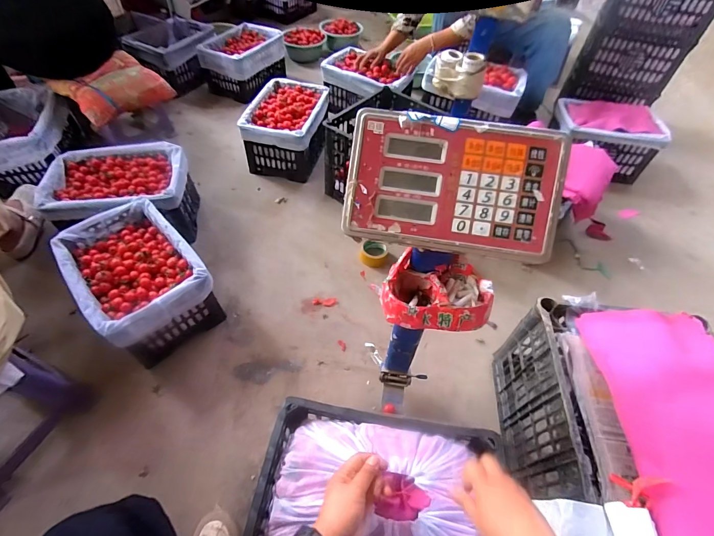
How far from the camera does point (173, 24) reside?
152.1 centimetres

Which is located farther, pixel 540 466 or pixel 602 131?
pixel 602 131

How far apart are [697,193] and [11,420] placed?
7.295ft

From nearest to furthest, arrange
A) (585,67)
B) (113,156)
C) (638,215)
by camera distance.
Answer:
(113,156)
(638,215)
(585,67)

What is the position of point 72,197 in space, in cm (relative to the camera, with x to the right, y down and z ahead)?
(-77.1, -19.0, 95.6)

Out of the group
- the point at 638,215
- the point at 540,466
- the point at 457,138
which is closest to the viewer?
the point at 457,138

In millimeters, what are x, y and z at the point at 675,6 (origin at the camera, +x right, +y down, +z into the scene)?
(1092, -896, 1206)

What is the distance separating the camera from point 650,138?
121.2 cm

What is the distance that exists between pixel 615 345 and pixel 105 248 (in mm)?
1142

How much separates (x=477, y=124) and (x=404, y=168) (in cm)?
9.1

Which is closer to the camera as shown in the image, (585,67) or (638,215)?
(638,215)

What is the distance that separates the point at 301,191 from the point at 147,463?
2.899ft

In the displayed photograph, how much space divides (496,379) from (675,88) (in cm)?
198.0

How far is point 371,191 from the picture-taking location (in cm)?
40.8

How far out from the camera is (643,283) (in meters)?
1.070

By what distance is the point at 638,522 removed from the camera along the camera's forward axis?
0.474 metres

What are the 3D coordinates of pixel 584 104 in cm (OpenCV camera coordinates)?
(82.5, -59.2, 127.7)

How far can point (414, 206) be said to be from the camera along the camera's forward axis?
0.407 m

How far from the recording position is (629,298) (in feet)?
3.416

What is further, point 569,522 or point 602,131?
point 602,131

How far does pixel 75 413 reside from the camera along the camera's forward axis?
78.2cm

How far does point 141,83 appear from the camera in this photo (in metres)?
1.162

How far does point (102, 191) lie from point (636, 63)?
1.894 metres
